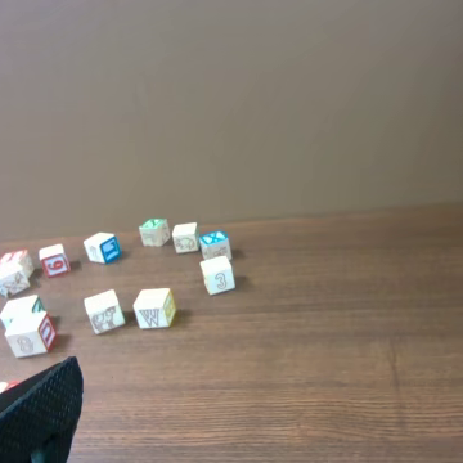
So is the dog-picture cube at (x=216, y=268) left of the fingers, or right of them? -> left
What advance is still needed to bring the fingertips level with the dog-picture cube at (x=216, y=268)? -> 331 mm
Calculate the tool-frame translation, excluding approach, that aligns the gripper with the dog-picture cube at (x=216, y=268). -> left: 76 mm, then down: 159 mm
